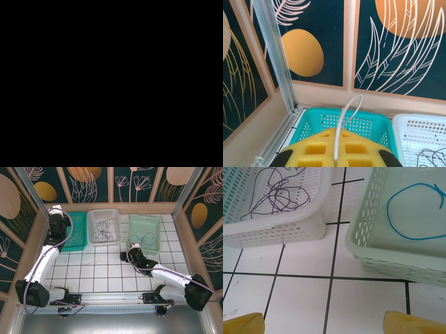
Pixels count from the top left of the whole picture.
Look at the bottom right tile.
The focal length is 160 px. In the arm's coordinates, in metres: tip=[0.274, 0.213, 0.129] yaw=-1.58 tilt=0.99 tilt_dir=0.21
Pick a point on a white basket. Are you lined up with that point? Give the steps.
White basket: pixel (273, 231)
Going straight down, the gripper lands at: (354, 333)
Gap right in the picture ~ -0.088 m
Gap up in the picture ~ 0.129 m
Picture right, in the arm's axes = (cos(yaw), sin(yaw)) = (cos(-1.58), sin(-1.58)) = (-0.009, -1.000)
Picture up, in the arm's axes = (-sin(yaw), cos(yaw)) = (1.000, -0.009)
Move = gap right * picture right + gap up * picture up = -0.088 * (-0.009, -1.000) + 0.129 * (1.000, -0.009) = (0.130, 0.087) m
Goal = tip + move = (0.274, 0.213) + (0.130, 0.087) = (0.404, 0.300) m
Length of the move = sqrt(0.130**2 + 0.087**2) = 0.156 m
Lined up (within 0.02 m)? 0.156 >= 0.02, so no
